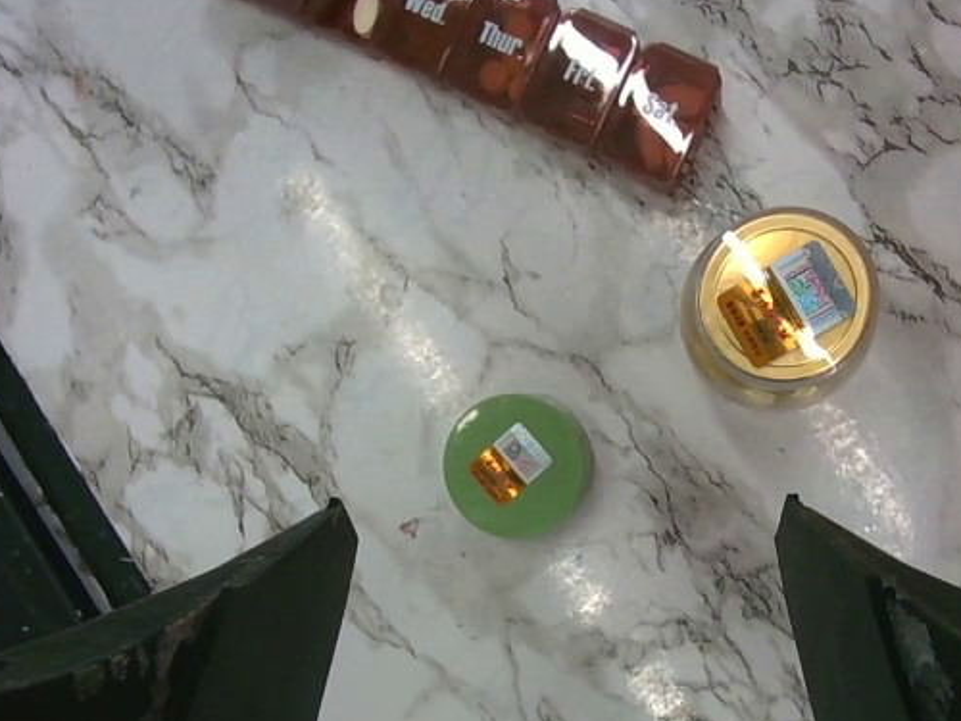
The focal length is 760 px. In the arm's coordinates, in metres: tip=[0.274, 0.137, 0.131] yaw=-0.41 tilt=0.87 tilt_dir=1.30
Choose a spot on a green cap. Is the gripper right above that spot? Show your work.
Green cap: at (531, 435)
Where the gripper would land: (629, 479)
Gap right in the picture ≈ -0.031 m
Gap up in the picture ≈ 0.016 m
Picture right, in the arm's axes = (cos(yaw), sin(yaw)) = (cos(-0.41), sin(-0.41)) = (0.917, -0.399)
Picture up, in the arm's axes = (-sin(yaw), cos(yaw)) = (0.399, 0.917)
Move = gap right * picture right + gap up * picture up = -0.031 * (0.917, -0.399) + 0.016 * (0.399, 0.917) = (-0.022, 0.027) m
Goal = tip + move = (0.274, 0.137) + (-0.022, 0.027) = (0.252, 0.164) m
Length of the move = sqrt((-0.022)^2 + 0.027^2) = 0.035 m
Lined up (within 0.02 m)? 0.035 >= 0.02, so no
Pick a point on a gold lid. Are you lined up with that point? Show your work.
Gold lid: at (744, 256)
Where the gripper would land: (629, 479)
Gap right in the picture ≈ 0.037 m
Gap up in the picture ≈ 0.056 m
Picture right, in the arm's axes = (cos(yaw), sin(yaw)) = (cos(-0.41), sin(-0.41)) = (0.917, -0.399)
Picture up, in the arm's axes = (-sin(yaw), cos(yaw)) = (0.399, 0.917)
Move = gap right * picture right + gap up * picture up = 0.037 * (0.917, -0.399) + 0.056 * (0.399, 0.917) = (0.056, 0.037) m
Goal = tip + move = (0.274, 0.137) + (0.056, 0.037) = (0.330, 0.174) m
Length of the move = sqrt(0.056^2 + 0.037^2) = 0.067 m
Lined up (within 0.02 m)? 0.067 >= 0.02, so no
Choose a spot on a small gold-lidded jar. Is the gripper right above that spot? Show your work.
Small gold-lidded jar: at (783, 291)
Where the gripper would land: (629, 479)
Gap right in the picture ≈ 0.044 m
Gap up in the picture ≈ 0.049 m
Picture right, in the arm's axes = (cos(yaw), sin(yaw)) = (cos(-0.41), sin(-0.41)) = (0.917, -0.399)
Picture up, in the arm's axes = (-sin(yaw), cos(yaw)) = (0.399, 0.917)
Move = gap right * picture right + gap up * picture up = 0.044 * (0.917, -0.399) + 0.049 * (0.399, 0.917) = (0.060, 0.027) m
Goal = tip + move = (0.274, 0.137) + (0.060, 0.027) = (0.334, 0.164) m
Length of the move = sqrt(0.060^2 + 0.027^2) = 0.066 m
Lined up (within 0.02 m)? 0.066 >= 0.02, so no
